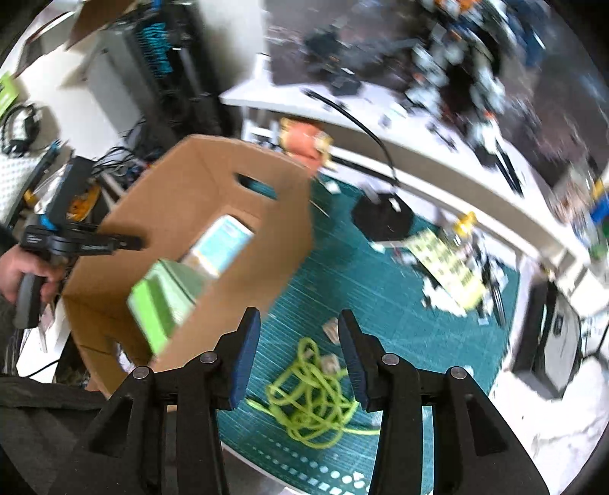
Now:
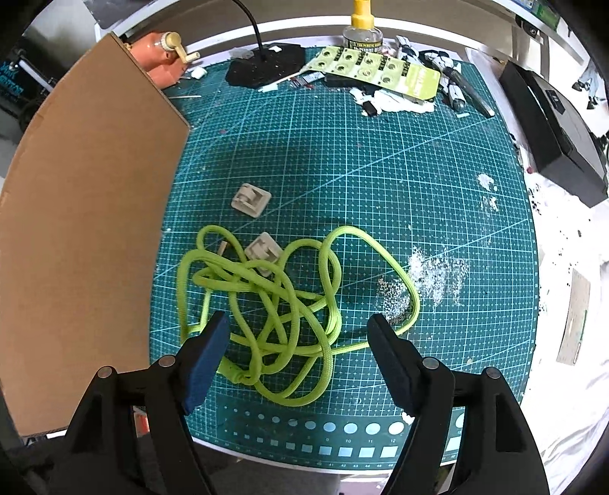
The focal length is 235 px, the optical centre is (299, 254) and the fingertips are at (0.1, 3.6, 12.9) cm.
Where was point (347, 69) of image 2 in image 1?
[431, 262]
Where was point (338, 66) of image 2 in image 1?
[427, 256]
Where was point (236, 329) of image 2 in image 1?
[301, 402]
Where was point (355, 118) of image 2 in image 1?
[415, 304]
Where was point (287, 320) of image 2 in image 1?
[328, 406]
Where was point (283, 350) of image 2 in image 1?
[322, 421]
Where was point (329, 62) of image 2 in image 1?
[423, 248]
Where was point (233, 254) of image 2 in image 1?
[314, 360]
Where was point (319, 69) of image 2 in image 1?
[414, 252]
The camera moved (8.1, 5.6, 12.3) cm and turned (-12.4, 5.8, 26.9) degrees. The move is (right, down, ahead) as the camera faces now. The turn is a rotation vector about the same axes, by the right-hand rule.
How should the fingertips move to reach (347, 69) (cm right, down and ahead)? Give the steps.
In image 1: (431, 262)
Lens distortion: too large to triangulate
Depth by eye ≈ 18.1 cm
Right of the camera ≈ 5.0 cm
Down from the camera ≈ -19.0 cm
Offset = (right, down, depth) - fingertips = (5.0, -19.0, 18.1) - (0.1, 3.6, 12.9) = (4.9, -22.6, 5.2) cm
Between the fingers? no
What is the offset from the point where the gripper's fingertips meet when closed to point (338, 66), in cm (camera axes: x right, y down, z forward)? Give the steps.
In image 1: (427, 256)
Lens distortion: too large to triangulate
Depth by eye ≈ 18.4 cm
Right of the camera ≈ 4.1 cm
Down from the camera ≈ -19.6 cm
Offset = (right, down, depth) - fingertips = (4.1, -19.6, 18.4) - (0.1, 3.6, 12.9) = (4.0, -23.2, 5.5) cm
Between the fingers? no
